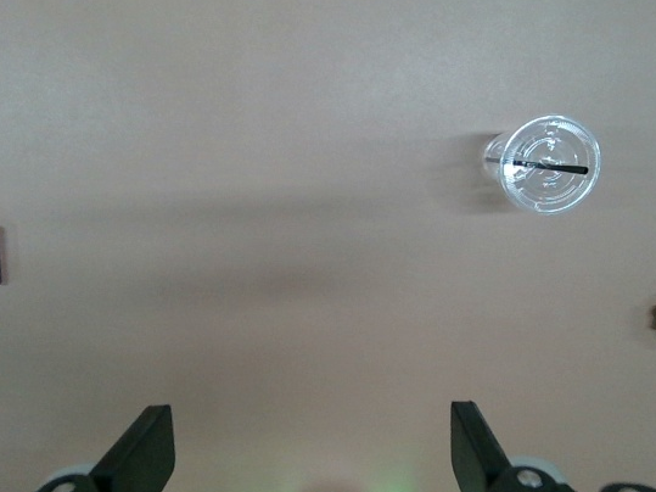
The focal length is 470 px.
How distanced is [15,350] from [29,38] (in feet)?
1.433

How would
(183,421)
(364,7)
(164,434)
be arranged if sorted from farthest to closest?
(183,421) → (364,7) → (164,434)

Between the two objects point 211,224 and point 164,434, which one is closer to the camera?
point 164,434

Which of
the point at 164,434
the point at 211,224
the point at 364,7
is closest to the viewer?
the point at 164,434

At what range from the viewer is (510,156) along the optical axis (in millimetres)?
468

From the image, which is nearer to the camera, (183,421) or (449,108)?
(449,108)

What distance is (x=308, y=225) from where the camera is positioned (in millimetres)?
627

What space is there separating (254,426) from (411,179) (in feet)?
1.402

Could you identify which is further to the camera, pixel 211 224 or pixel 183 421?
pixel 183 421

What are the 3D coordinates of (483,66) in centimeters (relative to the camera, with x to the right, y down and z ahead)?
(19.1, -21.9, 56.3)

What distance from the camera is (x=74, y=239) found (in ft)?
2.152

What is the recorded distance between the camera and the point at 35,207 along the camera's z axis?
0.649 metres

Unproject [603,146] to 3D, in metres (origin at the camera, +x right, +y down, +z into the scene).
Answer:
(0.346, -0.125, 0.574)

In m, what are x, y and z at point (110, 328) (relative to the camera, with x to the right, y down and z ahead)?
(-0.312, 0.118, 0.685)

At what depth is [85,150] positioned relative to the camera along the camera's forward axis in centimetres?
62.5

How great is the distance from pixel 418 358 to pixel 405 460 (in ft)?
0.550

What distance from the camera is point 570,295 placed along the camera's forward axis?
2.043 ft

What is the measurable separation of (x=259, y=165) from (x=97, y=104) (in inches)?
8.73

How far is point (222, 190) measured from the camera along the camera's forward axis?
625mm

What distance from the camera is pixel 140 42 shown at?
23.13 inches

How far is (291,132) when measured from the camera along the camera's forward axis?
600 millimetres

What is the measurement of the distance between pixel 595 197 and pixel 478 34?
0.254m

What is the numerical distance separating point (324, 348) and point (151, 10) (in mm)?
491
